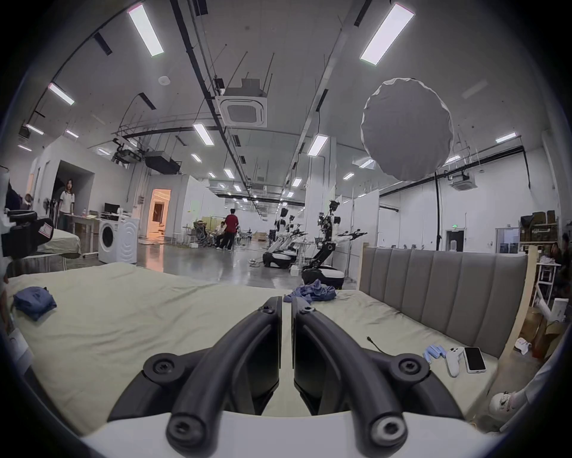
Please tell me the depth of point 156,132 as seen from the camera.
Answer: about 394.9 centimetres
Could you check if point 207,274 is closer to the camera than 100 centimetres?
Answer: nope
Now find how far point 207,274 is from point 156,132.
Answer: about 504.6 centimetres
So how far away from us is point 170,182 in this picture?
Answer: about 664.8 centimetres
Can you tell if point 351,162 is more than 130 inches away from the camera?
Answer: yep
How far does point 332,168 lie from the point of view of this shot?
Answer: about 679.6 centimetres
